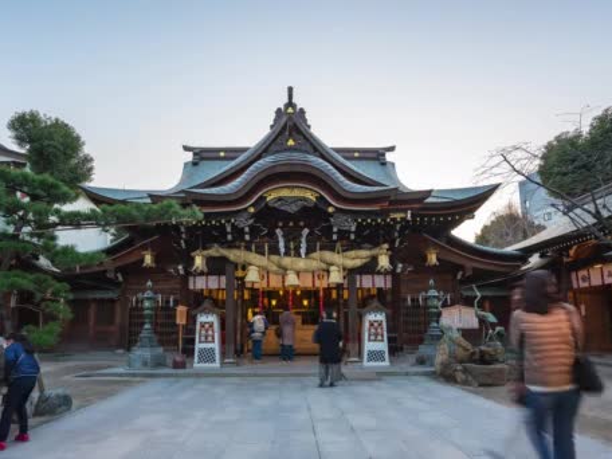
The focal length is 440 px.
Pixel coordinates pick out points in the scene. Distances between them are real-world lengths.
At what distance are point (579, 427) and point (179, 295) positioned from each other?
1351 centimetres

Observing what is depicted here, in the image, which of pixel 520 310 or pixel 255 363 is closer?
pixel 520 310

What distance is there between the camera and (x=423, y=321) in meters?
17.1

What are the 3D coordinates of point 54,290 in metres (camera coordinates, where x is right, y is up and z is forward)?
(-5.43, -1.32, 9.39)

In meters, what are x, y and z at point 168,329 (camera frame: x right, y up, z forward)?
(-5.42, -3.94, 17.31)

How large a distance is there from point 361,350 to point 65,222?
1021cm

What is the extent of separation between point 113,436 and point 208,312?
7.49 m

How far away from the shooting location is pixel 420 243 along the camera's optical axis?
1681 centimetres

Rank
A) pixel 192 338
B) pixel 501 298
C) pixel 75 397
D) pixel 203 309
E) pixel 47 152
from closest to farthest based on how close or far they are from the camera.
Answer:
pixel 75 397 < pixel 203 309 < pixel 192 338 < pixel 501 298 < pixel 47 152

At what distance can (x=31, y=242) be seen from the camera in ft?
29.0

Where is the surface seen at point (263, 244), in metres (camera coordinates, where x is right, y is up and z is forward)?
(-1.46, -0.53, 15.23)

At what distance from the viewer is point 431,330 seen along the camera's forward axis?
14155mm

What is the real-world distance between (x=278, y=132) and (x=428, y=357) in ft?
33.6

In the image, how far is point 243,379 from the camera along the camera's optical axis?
1193 cm

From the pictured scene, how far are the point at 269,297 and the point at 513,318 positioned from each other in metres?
14.7

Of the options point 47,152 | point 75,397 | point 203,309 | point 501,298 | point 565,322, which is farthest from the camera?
point 47,152

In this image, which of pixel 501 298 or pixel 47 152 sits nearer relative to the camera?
pixel 501 298

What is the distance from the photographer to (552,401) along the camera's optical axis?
3753 mm

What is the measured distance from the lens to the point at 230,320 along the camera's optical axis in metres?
14.4

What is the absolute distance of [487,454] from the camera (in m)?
5.40

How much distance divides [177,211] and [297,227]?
229 inches

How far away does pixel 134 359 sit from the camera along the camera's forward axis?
42.2 ft

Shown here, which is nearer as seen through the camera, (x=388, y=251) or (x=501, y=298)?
(x=388, y=251)
